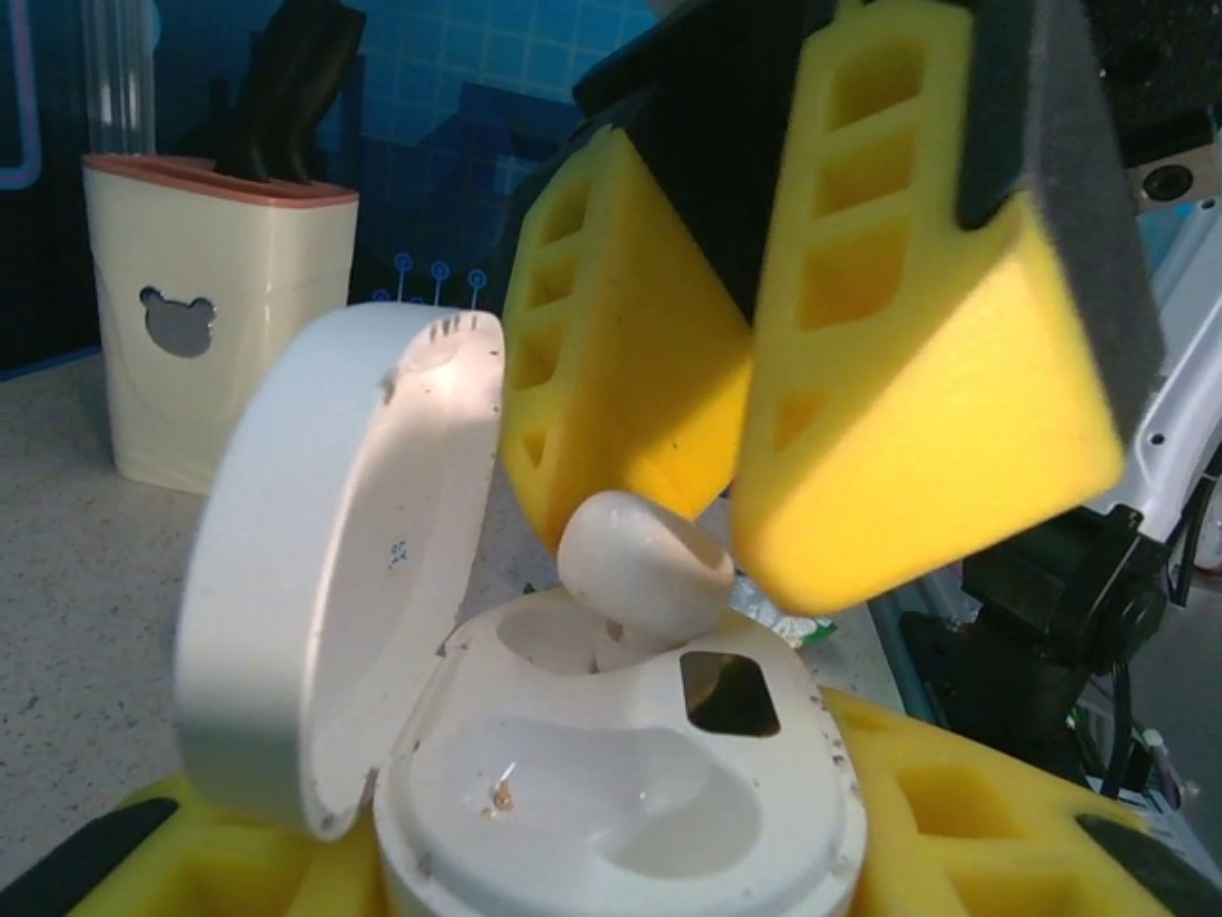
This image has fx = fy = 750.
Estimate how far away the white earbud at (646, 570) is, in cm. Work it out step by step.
Actual span: about 1.8 cm
Edges: (613, 491), (677, 645)
Apparent span = sqrt((677 - 613)^2 + (645 - 491)^2) = 167 px
Depth = focal length * actual span / apparent span = 750 * 1.8 / 167 = 8.1 cm
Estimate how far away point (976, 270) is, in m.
0.060
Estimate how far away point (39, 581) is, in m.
0.389
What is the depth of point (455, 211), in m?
0.685
